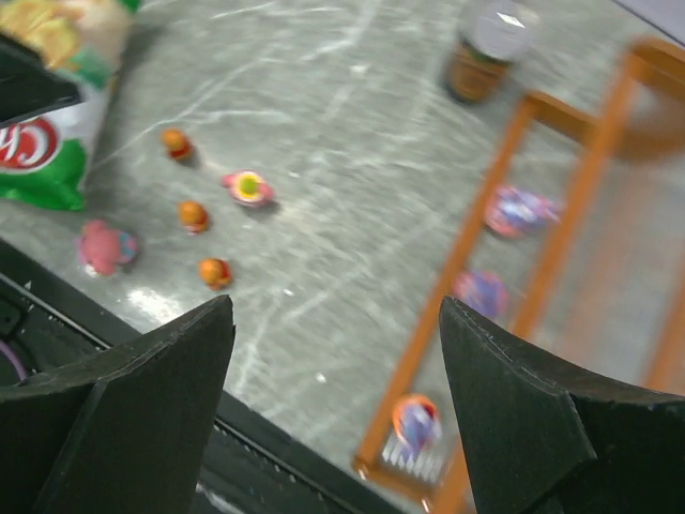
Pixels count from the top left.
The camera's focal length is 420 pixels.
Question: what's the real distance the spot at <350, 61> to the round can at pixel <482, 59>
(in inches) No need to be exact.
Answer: 7in

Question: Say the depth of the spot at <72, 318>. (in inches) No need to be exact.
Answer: 19in

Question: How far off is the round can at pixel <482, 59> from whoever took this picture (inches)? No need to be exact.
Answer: 17in

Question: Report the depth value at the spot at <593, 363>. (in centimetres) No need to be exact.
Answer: 51cm

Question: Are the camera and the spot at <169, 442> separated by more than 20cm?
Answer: nope

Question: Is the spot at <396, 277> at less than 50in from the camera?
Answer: yep

